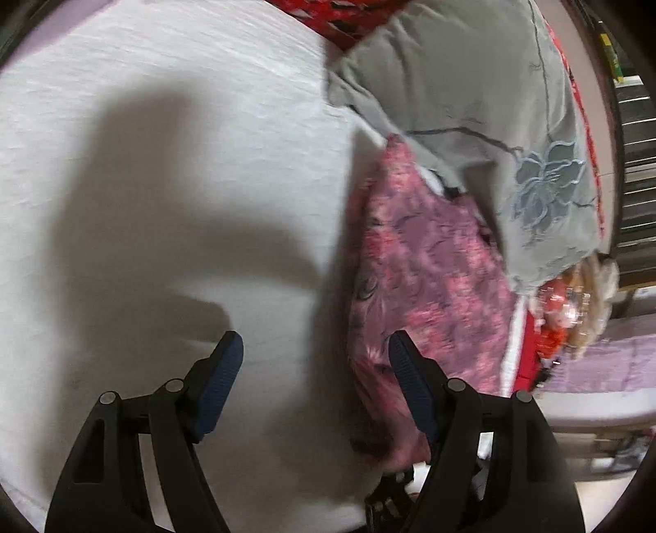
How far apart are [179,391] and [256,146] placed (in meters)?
0.127

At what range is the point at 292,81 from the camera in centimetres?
14.7

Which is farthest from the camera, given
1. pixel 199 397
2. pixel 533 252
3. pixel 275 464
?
pixel 533 252

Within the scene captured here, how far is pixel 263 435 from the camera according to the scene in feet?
0.382

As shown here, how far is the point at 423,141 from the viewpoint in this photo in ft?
0.656

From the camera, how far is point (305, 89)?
15.2cm

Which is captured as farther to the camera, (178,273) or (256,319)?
(256,319)

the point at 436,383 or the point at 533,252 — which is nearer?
the point at 436,383

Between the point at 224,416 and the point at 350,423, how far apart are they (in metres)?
0.089

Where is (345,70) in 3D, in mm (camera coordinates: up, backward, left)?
(164, -160, -22)

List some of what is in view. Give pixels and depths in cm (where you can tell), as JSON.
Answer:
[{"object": "white bed sheet", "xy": [163, 163], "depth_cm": 10.0}, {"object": "embroidered flower", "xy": [540, 194]}]

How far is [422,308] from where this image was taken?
0.617 ft

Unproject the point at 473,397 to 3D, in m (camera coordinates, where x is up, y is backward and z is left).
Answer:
(-0.041, -0.061, -0.049)

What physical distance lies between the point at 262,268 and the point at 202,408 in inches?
3.02

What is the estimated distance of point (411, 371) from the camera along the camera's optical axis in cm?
8.5

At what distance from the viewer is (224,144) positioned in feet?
0.389

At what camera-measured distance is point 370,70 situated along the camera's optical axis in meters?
0.152

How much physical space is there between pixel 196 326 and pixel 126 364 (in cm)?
4.0
